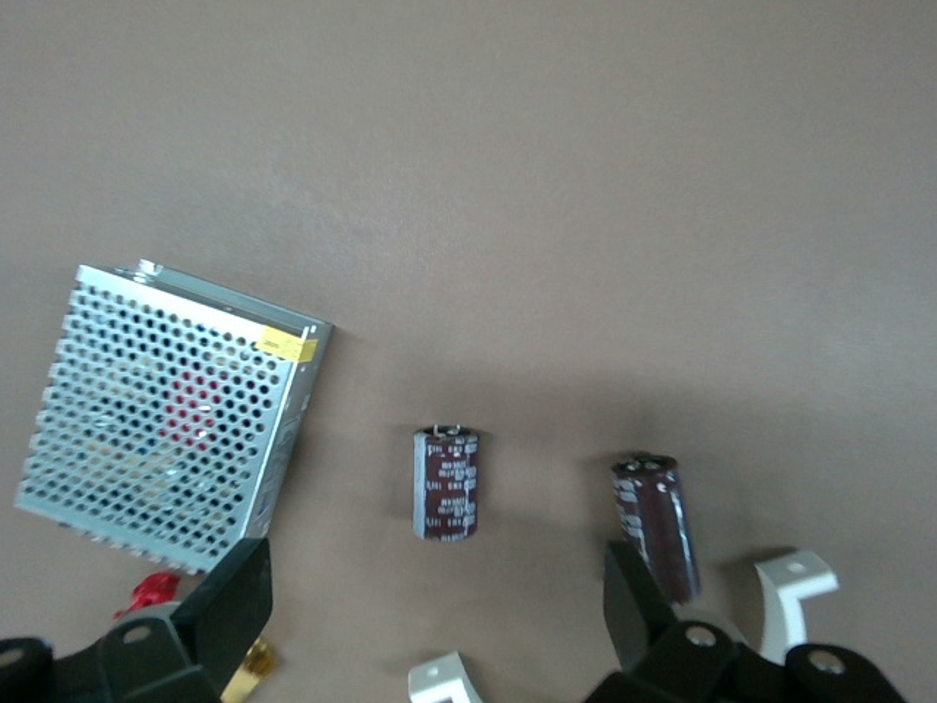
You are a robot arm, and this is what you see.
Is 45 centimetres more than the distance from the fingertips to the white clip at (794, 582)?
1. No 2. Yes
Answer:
2
